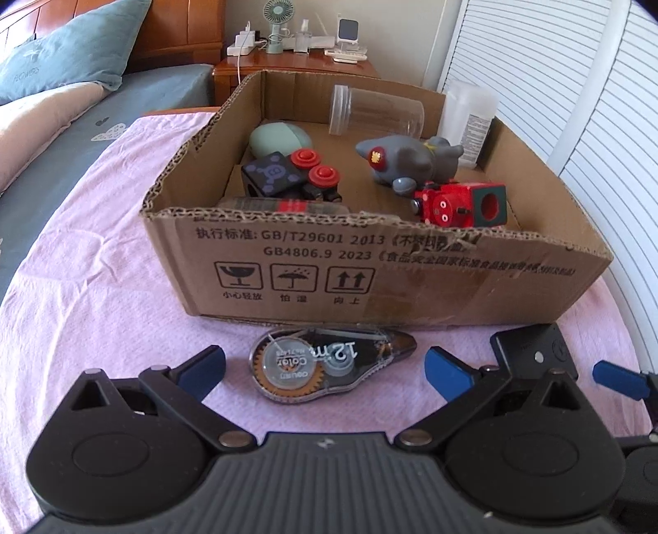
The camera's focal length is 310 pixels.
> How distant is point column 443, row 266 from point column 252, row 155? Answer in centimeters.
19.2 cm
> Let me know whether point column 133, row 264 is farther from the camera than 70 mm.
yes
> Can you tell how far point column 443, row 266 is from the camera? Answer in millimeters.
127 mm
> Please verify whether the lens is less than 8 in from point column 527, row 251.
yes
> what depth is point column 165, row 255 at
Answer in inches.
4.6 in
